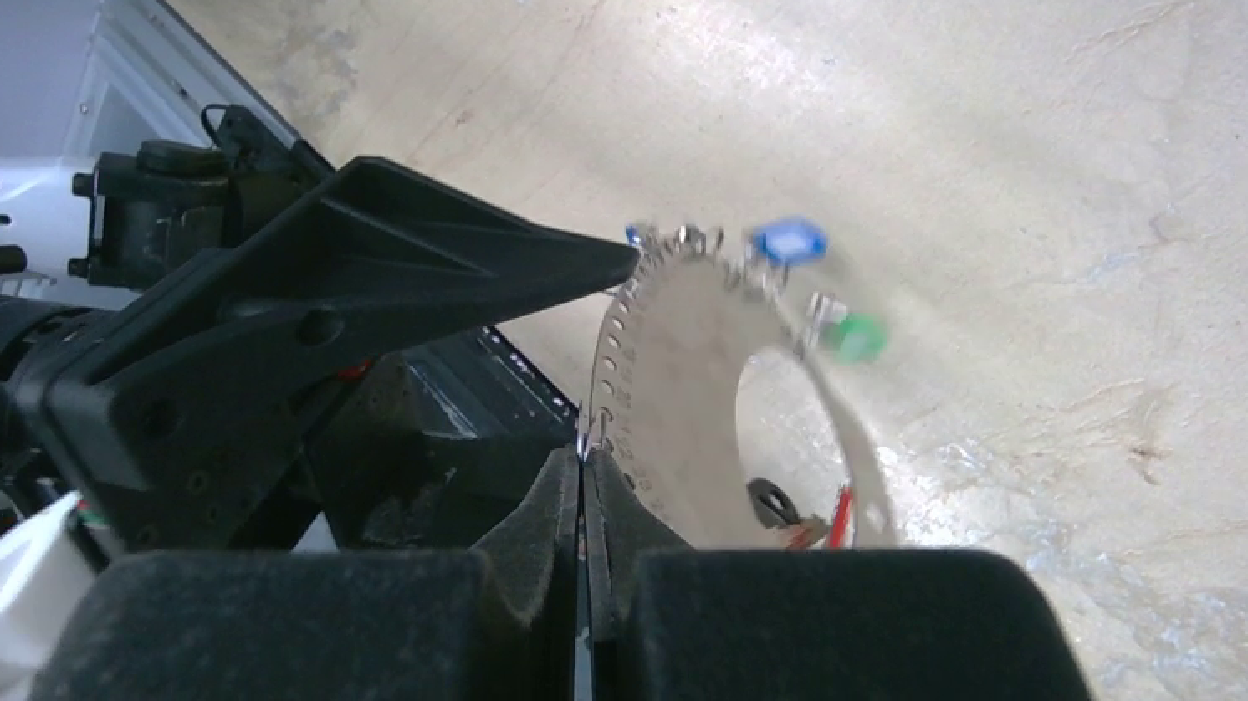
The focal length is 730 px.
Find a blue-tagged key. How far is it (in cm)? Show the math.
Position in the image: (793, 241)
Edges: (756, 249), (825, 234)
Size in pixels = √((825 - 756)² + (249 - 234)²) = 71 px
True size ≈ 3.5 cm
Distance from the camera = focal length × true size / size in pixels = 730 × 3.5 / 71 = 36.0 cm
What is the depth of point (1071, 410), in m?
0.32
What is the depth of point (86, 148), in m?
0.66
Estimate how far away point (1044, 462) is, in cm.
32.7
